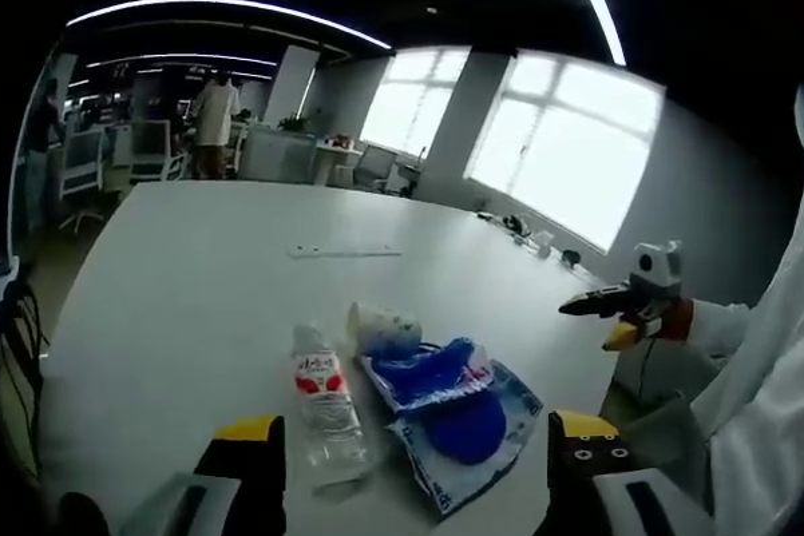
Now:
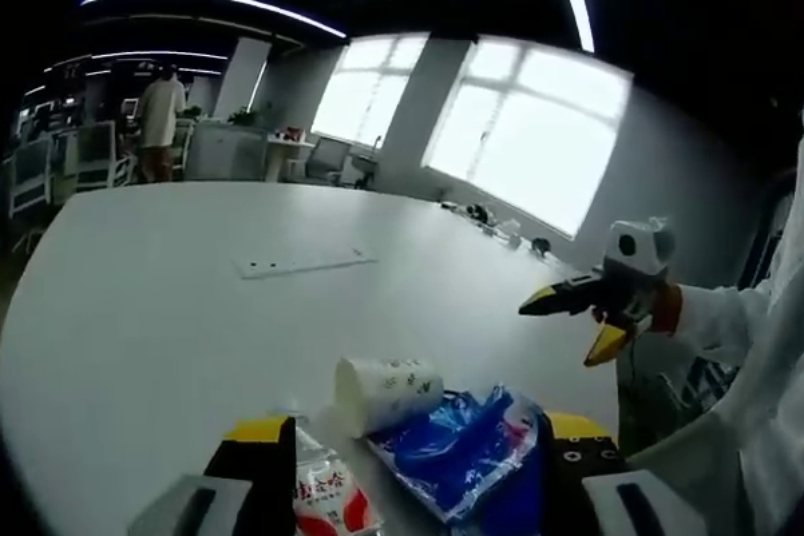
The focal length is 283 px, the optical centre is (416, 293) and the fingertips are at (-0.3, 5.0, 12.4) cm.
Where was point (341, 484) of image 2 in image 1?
[331, 365]
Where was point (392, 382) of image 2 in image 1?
[381, 317]
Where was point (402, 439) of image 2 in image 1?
[380, 355]
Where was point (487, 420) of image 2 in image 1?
[450, 357]
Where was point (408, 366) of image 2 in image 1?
[397, 313]
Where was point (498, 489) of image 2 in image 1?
[448, 406]
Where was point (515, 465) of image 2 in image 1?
[467, 392]
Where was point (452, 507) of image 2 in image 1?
[405, 403]
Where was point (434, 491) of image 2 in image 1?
[394, 389]
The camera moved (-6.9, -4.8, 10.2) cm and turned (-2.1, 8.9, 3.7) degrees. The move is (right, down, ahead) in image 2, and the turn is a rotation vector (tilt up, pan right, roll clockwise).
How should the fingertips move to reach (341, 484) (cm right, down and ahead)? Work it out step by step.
Match in image 1: (331, 365)
Lens distortion: too large to triangulate
Depth ≈ 13.4 cm
Right of the camera ≈ -4.4 cm
Down from the camera ≈ 11.2 cm
From the fingertips = (right, down, depth) - fingertips = (-4.4, 11.2, 13.4) - (-0.3, 5.0, 12.4) = (-4.1, 6.2, 1.0) cm
Between the fingers? no
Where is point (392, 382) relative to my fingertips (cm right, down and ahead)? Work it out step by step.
Match in image 1: (381, 317)
Lens distortion: small
Corrected for the turn = (381, 317) rotated by (2.1, -8.9, -3.7) degrees = (337, 311)
Disparity in y = 311 - 382 = -71 px
Pixels from centre = 311 - 293 = 18 px
Depth = (focal length · move down - pixels from centre · move ahead) / disparity = (283 · (-4.8) - 18 · 10.2) / (-71) = (-1358.4 - 183.6) / (-71) = -1542 / (-71) = 21.7 cm
Right of the camera ≈ -1.9 cm
Down from the camera ≈ 7.1 cm
From the fingertips = (right, down, depth) - fingertips = (-1.9, 7.1, 21.7) - (-0.3, 5.0, 12.4) = (-1.6, 2.1, 9.3) cm
Between the fingers? no
